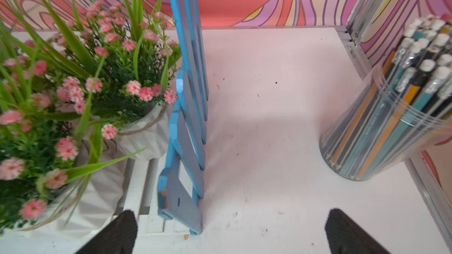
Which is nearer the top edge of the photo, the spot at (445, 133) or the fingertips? the spot at (445, 133)
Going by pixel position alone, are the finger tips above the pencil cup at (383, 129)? no
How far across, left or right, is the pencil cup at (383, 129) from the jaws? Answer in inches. right by 5.8
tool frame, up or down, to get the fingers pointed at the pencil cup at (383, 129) down
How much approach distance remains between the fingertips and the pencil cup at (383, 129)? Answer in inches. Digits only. 4.2
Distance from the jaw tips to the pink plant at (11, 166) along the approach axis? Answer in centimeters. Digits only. 2.8
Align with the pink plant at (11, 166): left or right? left
